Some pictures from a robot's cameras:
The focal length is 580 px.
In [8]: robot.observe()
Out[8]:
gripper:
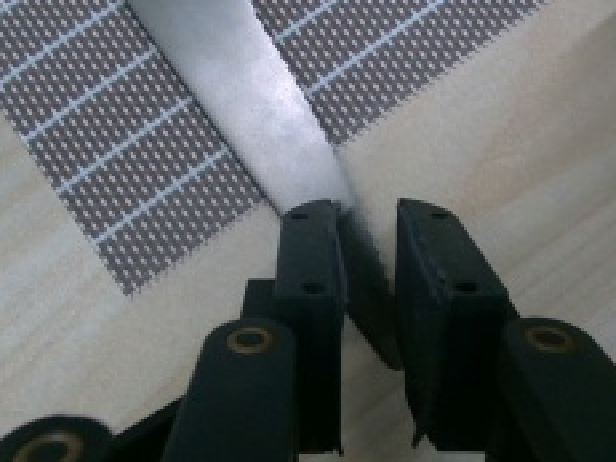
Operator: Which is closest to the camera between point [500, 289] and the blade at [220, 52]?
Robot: Point [500, 289].
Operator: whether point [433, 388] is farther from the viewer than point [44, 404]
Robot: No.
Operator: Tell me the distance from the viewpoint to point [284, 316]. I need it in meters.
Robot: 0.071 m.
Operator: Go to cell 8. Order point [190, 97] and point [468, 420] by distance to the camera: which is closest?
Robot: Point [468, 420].
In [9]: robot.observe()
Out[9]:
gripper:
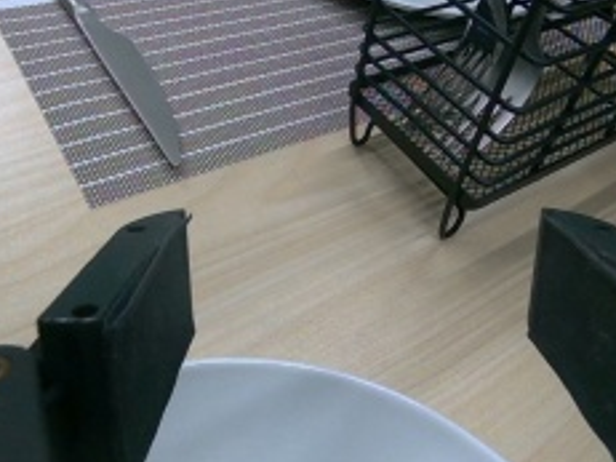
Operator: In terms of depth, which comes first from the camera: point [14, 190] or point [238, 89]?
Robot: Point [14, 190].
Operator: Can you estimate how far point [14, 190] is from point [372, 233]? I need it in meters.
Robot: 0.143 m.
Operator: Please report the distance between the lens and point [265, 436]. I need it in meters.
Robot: 0.165 m.
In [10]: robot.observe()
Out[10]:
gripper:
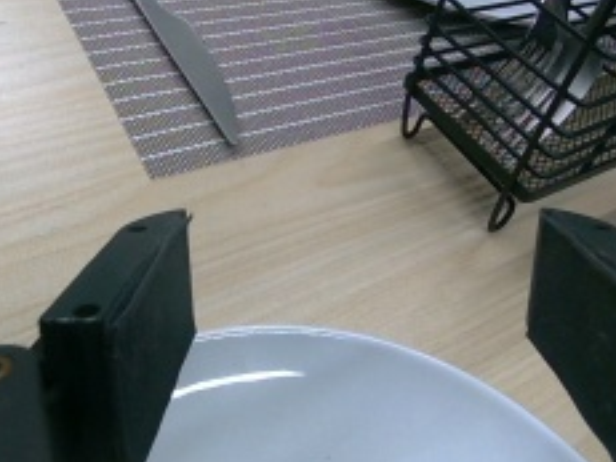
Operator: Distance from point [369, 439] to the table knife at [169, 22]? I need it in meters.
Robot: 0.229 m.
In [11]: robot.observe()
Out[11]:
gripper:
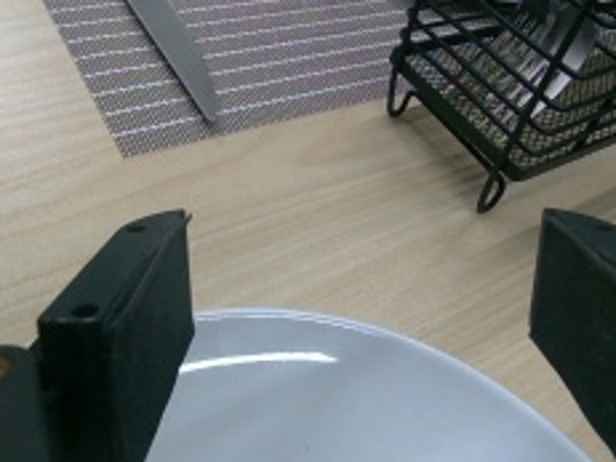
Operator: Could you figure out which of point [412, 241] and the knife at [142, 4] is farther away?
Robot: The knife at [142, 4].
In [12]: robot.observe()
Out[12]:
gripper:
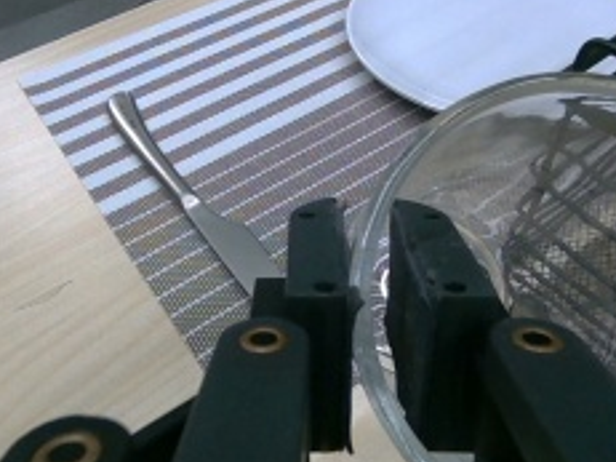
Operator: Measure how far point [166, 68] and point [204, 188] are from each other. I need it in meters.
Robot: 0.116 m.
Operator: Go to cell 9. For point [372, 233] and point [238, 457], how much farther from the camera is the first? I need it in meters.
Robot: 0.075 m.
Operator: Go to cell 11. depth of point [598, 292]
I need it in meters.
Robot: 0.081 m.
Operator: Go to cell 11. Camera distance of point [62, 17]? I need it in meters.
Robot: 0.263 m.
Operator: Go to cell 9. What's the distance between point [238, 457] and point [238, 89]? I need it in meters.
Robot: 0.182 m.
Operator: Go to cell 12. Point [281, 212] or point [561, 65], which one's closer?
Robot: Point [281, 212].
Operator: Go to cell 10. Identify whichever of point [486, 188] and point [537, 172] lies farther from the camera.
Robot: Point [486, 188].
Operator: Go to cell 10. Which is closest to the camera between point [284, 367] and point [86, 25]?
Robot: Point [284, 367].
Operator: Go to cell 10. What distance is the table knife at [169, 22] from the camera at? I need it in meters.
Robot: 0.294 m.
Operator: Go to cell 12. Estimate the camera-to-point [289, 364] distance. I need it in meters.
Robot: 0.068 m.
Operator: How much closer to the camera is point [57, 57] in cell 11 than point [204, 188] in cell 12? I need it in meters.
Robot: 0.070 m.
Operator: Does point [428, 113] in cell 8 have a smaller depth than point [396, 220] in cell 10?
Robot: Yes.
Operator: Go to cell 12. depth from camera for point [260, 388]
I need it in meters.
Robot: 0.064 m.
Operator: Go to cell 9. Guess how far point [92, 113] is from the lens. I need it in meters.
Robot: 0.259 m.
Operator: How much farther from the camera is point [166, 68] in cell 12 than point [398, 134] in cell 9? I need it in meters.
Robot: 0.144 m.
